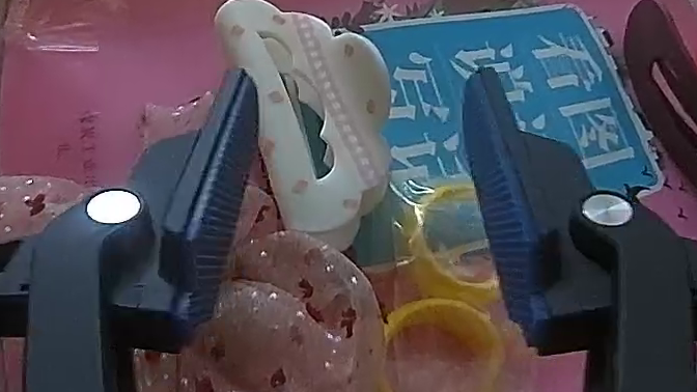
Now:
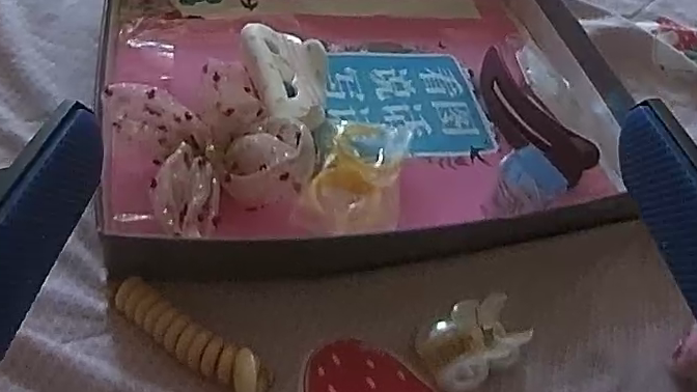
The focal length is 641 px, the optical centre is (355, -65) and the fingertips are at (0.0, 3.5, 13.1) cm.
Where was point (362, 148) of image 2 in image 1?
[459, 243]
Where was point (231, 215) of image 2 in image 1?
out of view
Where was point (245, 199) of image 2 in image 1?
out of view
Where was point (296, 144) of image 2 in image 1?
[337, 315]
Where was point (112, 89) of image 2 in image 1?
out of view
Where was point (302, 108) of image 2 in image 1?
[345, 201]
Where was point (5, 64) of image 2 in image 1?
out of view
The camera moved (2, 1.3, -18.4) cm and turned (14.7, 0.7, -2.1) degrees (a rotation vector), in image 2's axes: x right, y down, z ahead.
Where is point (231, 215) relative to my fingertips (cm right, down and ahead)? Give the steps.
Match in image 1: out of view, so can't triangulate
Depth by eye ≈ 26.0 cm
Right of the camera ≈ -5.5 cm
Down from the camera ≈ 12.4 cm
From the fingertips = (right, down, depth) - fingertips = (-5.5, 12.4, 26.0) - (0.0, 3.5, 13.1) = (-5.5, 8.9, 12.9) cm
Between the fingers? no
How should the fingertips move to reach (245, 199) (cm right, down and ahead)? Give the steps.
Match in image 1: out of view, so can't triangulate
Depth by eye ≈ 26.4 cm
Right of the camera ≈ -4.9 cm
Down from the camera ≈ 11.7 cm
From the fingertips = (right, down, depth) - fingertips = (-4.9, 11.7, 26.4) - (0.0, 3.5, 13.1) = (-4.9, 8.2, 13.3) cm
Between the fingers? no
